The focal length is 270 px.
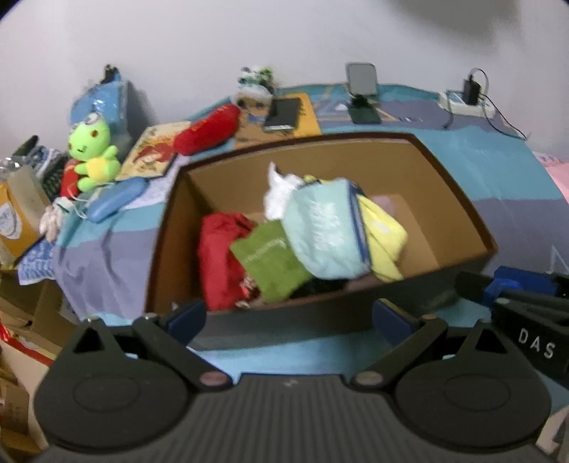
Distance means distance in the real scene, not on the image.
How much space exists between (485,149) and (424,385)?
23.36 inches

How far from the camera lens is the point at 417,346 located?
0.069 m

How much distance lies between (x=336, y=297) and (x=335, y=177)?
0.216 m

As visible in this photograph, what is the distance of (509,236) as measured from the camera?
0.307m

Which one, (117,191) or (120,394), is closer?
(120,394)

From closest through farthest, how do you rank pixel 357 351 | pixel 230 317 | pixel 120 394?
pixel 120 394 < pixel 230 317 < pixel 357 351

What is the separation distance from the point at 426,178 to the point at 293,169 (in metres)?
0.173

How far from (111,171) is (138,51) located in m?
0.339

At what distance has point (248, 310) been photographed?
0.585ft

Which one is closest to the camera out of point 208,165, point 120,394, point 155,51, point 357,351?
point 120,394

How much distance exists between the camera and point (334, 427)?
40 mm

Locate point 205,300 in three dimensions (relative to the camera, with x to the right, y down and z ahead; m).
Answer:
(-0.094, 0.070, 0.276)

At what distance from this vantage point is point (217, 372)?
0.059m

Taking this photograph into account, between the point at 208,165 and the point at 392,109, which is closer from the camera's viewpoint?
the point at 208,165

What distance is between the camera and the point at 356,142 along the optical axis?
320 millimetres

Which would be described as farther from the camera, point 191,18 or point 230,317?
point 191,18

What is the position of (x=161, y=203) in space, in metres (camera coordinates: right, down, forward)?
(-0.239, -0.060, 0.447)

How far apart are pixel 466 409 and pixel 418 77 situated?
76.4cm

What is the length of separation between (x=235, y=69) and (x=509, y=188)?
678 mm

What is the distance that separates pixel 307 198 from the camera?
262mm

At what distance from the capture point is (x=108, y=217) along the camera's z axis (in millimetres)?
441

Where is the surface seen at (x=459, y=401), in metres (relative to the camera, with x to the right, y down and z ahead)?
(0.036, 0.035, 0.040)

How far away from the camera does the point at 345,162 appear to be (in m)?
0.340
